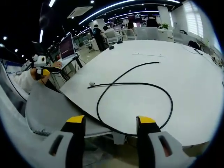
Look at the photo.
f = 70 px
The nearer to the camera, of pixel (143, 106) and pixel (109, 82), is pixel (143, 106).
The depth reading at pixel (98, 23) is 4457 mm.
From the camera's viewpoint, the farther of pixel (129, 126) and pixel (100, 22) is pixel (100, 22).
